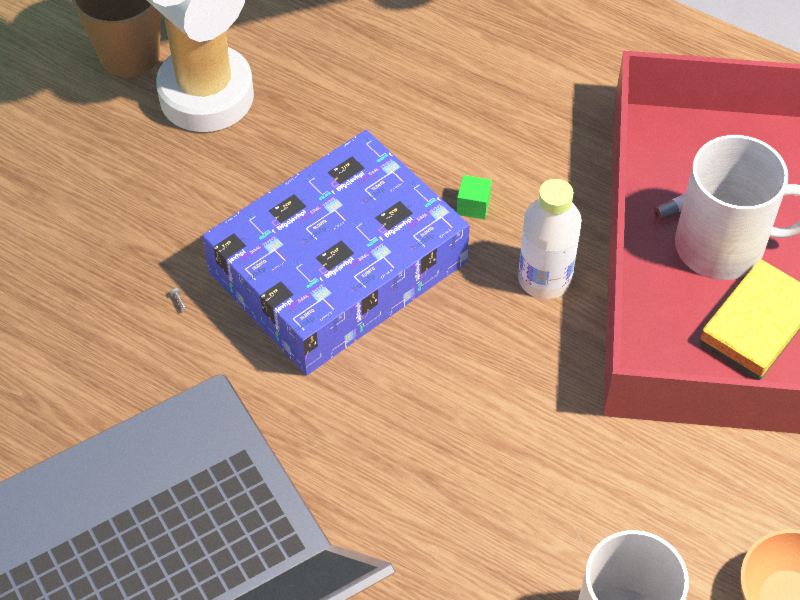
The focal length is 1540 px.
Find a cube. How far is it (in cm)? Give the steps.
Location: (474, 197)
Edge pixels: (470, 216), (477, 177)
Apparent size = √((477 − 470)² + (216 − 177)²) = 40 px
Real size ≈ 3.8 cm
Distance from the camera = focal length × real size / apparent size = 1540 × 3.8 / 40 = 146.3 cm
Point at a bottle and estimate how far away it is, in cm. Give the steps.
Location: (549, 241)
Edge pixels: (522, 235), (577, 242)
Apparent size = √((577 − 522)² + (242 − 235)²) = 55 px
Real size ≈ 5.1 cm
Distance from the camera = focal length × real size / apparent size = 1540 × 5.1 / 55 = 142.8 cm
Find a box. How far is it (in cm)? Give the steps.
Location: (336, 250)
Edge pixels: (246, 311), (425, 184)
Apparent size = √((425 − 246)² + (311 − 184)²) = 219 px
Real size ≈ 20.8 cm
Distance from the camera = focal length × real size / apparent size = 1540 × 20.8 / 219 = 146.3 cm
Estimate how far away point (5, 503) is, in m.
1.336
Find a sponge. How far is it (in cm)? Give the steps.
Location: (756, 320)
Edge pixels: (729, 297), (788, 342)
Apparent size = √((788 − 729)² + (342 − 297)²) = 74 px
Real size ≈ 6.9 cm
Distance from the camera = focal length × real size / apparent size = 1540 × 6.9 / 74 = 143.6 cm
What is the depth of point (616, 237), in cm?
142.3
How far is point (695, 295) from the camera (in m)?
1.466
